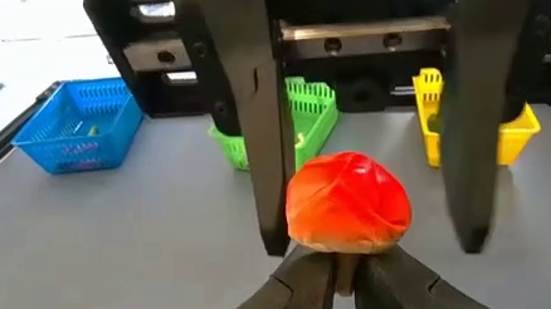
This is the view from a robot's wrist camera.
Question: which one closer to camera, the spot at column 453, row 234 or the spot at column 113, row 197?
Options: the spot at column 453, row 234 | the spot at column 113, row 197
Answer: the spot at column 453, row 234

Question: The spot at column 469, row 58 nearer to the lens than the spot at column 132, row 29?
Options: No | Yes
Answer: Yes

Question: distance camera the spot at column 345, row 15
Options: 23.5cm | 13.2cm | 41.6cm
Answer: 13.2cm

